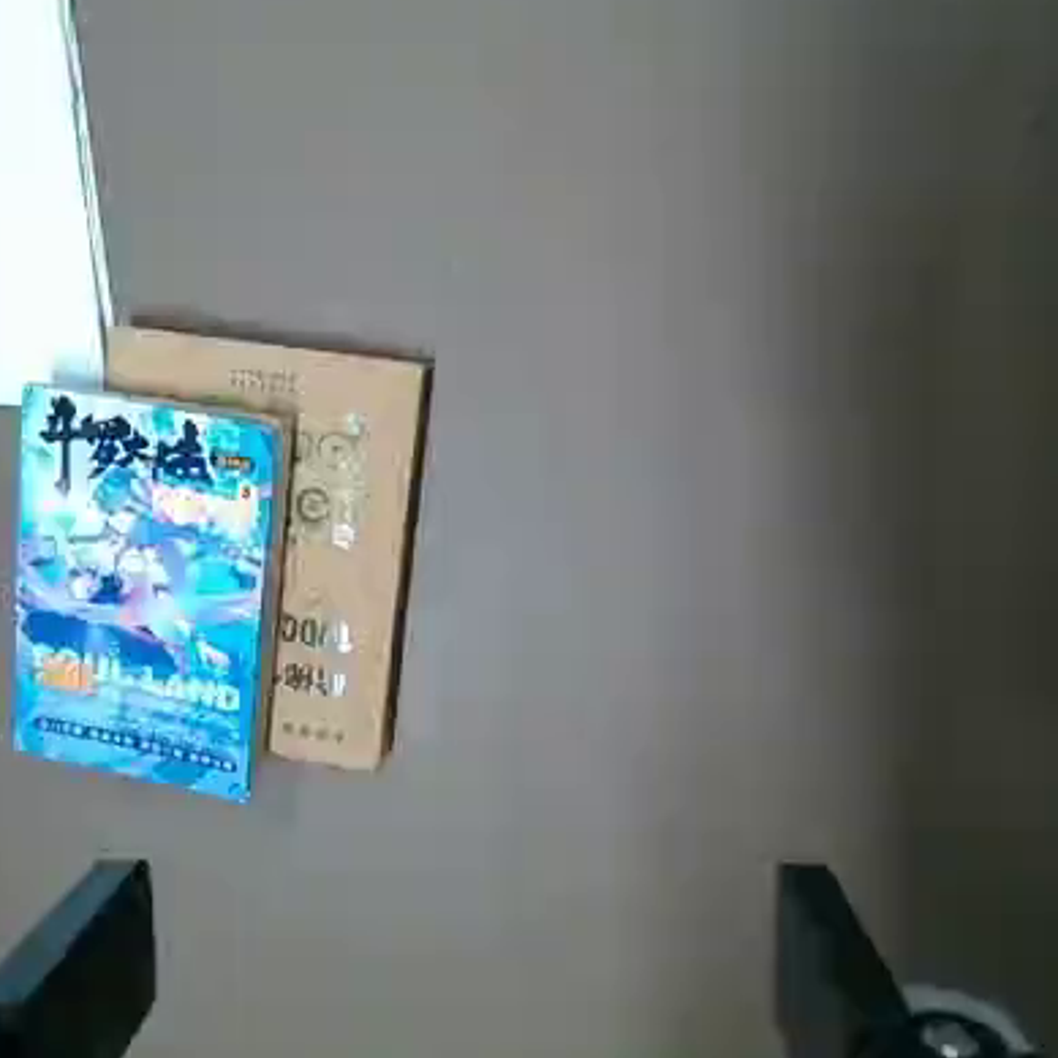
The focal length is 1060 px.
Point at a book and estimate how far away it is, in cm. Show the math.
Location: (142, 577)
Edges: (125, 773), (156, 402)
Size in the image = sqrt((156 - 125)^2 + (773 - 402)^2) = 372 px
True size: about 21.1 cm
Distance from the camera = focal length * true size / size in the image = 1060 * 21.1 / 372 = 60.1 cm
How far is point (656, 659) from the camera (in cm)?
58.5
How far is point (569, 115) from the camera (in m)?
0.53
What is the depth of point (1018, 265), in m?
0.53
